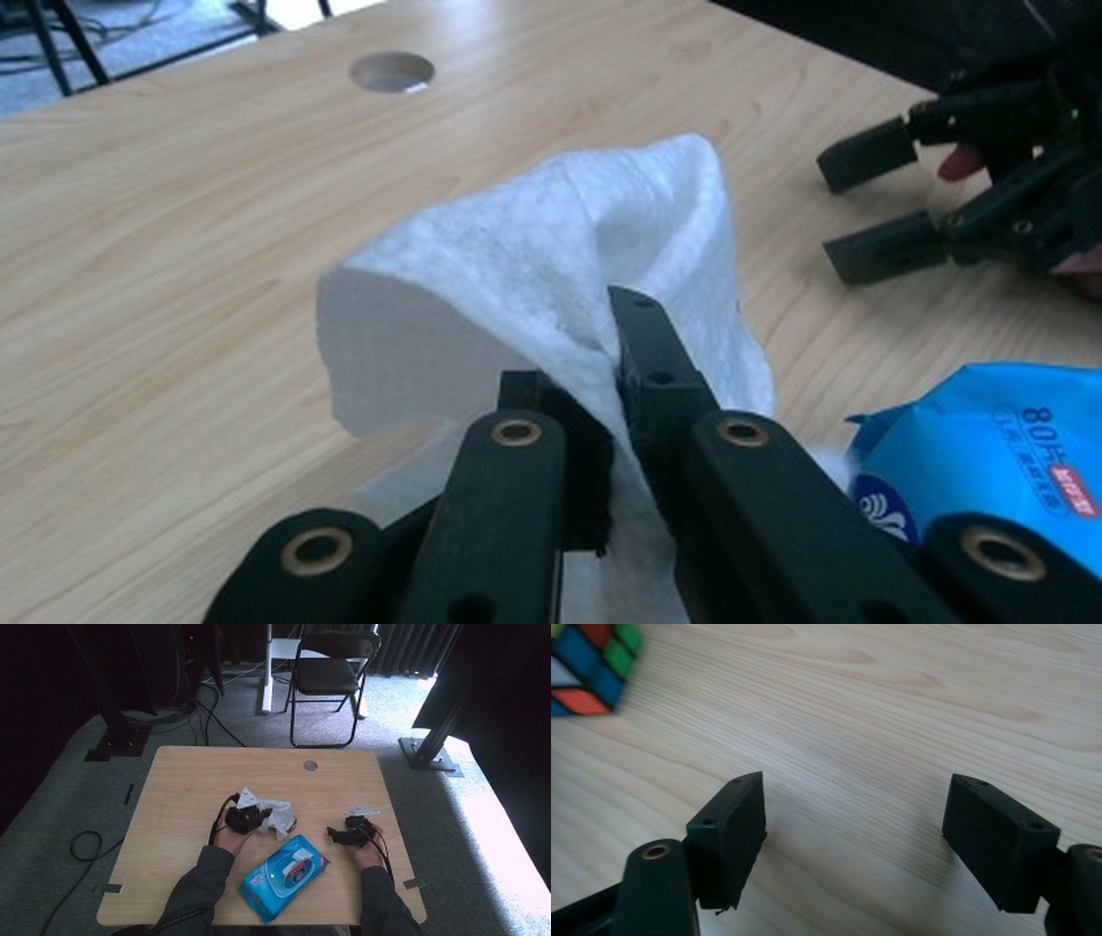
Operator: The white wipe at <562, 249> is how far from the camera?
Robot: about 10.5 cm
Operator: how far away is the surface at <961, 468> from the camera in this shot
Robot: about 13.7 cm
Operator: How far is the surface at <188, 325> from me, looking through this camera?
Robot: about 22.0 cm
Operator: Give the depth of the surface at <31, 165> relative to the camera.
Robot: about 27.2 cm
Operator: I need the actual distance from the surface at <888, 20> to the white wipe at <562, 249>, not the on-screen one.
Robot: about 120.3 cm
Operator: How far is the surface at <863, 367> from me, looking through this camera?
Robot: about 23.5 cm
